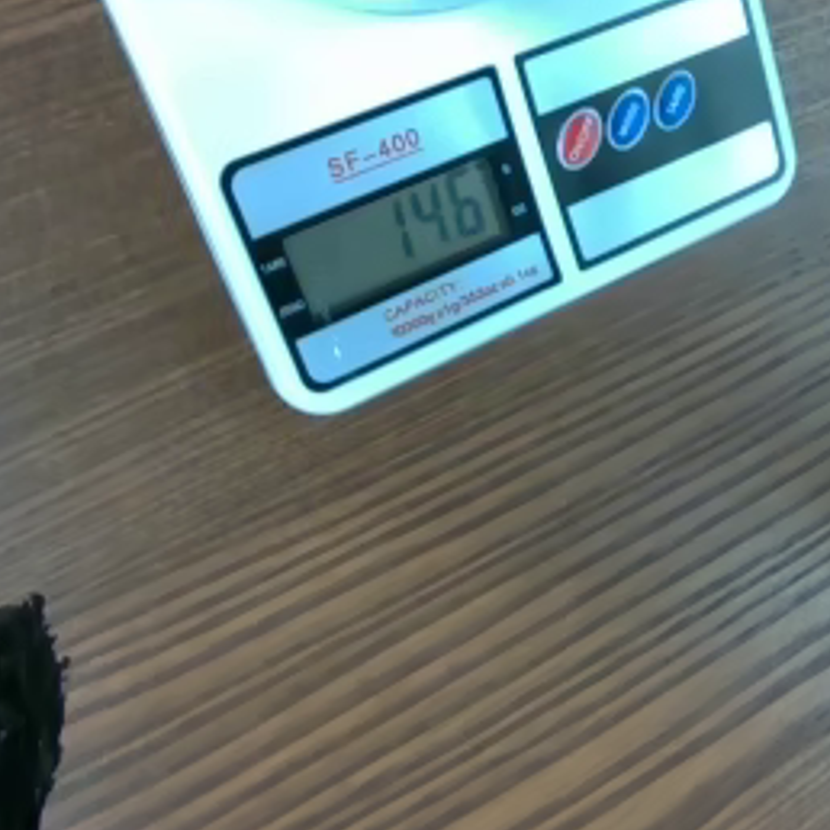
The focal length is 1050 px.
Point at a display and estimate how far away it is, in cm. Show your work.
Location: (378, 249)
Opposite edges: (300, 281), (496, 198)
Size in the image = √((496 - 300)² + (281 - 198)²) = 213 px
Real size ≈ 4.9 cm
Depth = focal length · real size / size in the image = 1050 · 4.9 / 213 = 24.2 cm
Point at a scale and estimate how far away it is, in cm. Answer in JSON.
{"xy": [455, 156], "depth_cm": 24.3}
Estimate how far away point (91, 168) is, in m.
0.230
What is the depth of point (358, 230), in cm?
23.6
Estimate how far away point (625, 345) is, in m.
0.287
